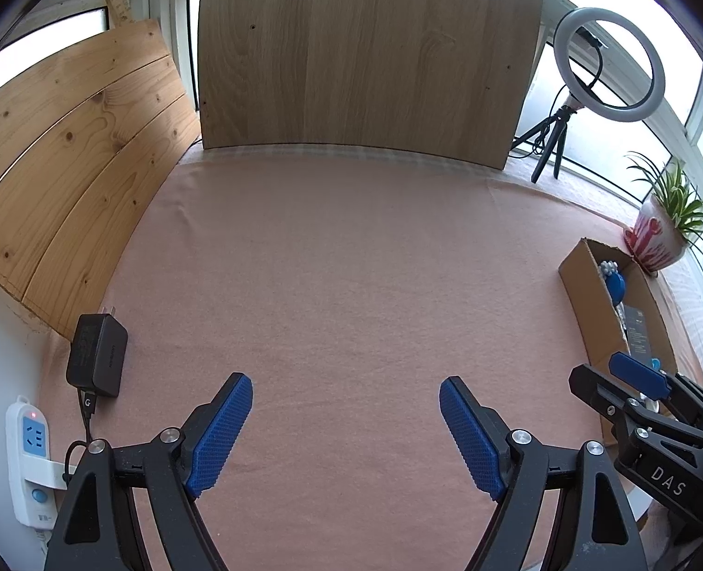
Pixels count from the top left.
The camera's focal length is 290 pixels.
What distance is the spot at (531, 118) from the camera at? Round it.
Answer: 50 cm.
Along the viewing direction, how far away is the spot at (491, 360)? Round it.
Answer: 24 cm or so.
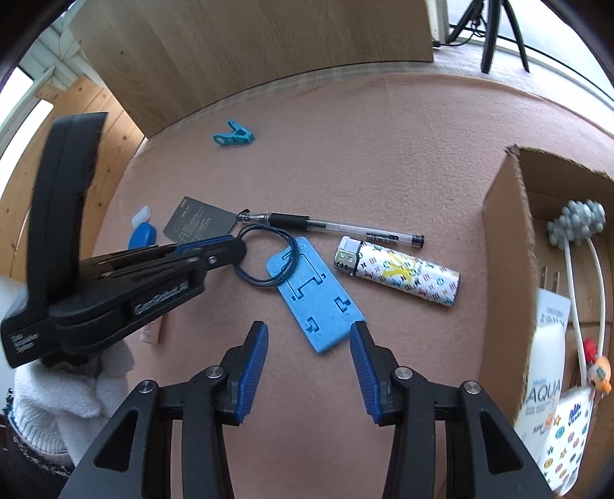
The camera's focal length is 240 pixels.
What distance is the spot at (274, 461) from the camera at? Round it.
Answer: 13 cm.
Along the viewing direction, how far away is the spot at (436, 124)? Round it.
Answer: 17 cm or so.
